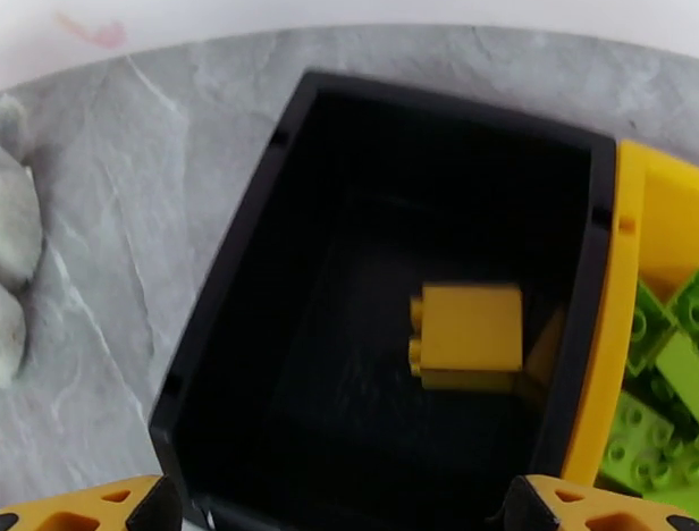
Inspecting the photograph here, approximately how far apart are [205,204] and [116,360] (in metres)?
0.10

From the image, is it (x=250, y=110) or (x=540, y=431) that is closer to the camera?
(x=540, y=431)

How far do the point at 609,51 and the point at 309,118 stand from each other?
0.22 meters

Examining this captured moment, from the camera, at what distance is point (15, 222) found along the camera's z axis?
0.23 m

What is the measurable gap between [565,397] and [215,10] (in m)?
0.30

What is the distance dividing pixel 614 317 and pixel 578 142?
2.39 inches

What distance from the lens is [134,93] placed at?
0.29 meters

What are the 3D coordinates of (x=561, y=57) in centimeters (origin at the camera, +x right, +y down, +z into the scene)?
(13.2, -12.9, 25.4)

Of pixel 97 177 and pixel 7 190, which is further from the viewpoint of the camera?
pixel 97 177

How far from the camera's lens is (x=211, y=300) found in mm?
145

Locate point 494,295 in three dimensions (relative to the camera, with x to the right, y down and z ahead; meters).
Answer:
(0.055, 0.011, 0.178)

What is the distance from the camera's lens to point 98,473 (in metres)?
0.21

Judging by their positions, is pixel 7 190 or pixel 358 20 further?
pixel 358 20

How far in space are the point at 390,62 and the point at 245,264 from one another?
0.18m

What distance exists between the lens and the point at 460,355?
17.3cm

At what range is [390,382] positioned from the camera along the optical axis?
202 millimetres

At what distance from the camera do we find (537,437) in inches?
4.62

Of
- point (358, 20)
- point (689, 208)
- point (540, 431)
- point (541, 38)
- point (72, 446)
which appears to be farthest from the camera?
point (358, 20)

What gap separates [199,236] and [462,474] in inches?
6.87

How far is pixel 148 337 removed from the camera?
0.23 meters

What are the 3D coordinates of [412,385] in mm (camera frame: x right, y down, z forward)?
(27, 51, 201)

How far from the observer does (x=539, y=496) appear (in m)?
0.08

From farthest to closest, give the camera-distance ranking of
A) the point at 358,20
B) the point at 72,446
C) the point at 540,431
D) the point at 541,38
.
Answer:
1. the point at 358,20
2. the point at 541,38
3. the point at 72,446
4. the point at 540,431
